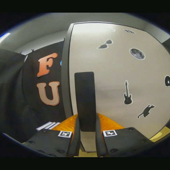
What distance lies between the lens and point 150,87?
14.7 cm

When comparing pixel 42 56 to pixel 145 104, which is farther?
pixel 42 56

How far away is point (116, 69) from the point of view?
0.543 ft

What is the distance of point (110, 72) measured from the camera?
0.550 feet

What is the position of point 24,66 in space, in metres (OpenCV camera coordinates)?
(-1.013, -0.373, 0.963)

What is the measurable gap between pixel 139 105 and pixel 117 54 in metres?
0.154

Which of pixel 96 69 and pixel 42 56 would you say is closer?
pixel 96 69

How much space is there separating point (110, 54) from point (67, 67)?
115 millimetres

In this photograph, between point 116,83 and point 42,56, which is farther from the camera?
point 42,56

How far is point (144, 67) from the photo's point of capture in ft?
0.504

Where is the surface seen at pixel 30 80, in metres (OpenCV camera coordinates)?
(-0.771, -0.077, 0.912)

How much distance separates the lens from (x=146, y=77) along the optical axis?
152mm

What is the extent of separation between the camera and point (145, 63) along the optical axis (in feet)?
0.504

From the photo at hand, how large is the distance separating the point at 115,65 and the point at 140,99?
114 mm

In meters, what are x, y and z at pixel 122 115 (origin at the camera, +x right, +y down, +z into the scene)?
(0.089, 0.082, 0.154)

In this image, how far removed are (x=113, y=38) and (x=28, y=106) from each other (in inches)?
46.88

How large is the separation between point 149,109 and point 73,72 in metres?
0.230

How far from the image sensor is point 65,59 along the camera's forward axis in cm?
18.9

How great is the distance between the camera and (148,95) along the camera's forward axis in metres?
0.146

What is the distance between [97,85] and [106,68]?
49 millimetres

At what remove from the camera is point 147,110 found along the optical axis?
0.143 metres
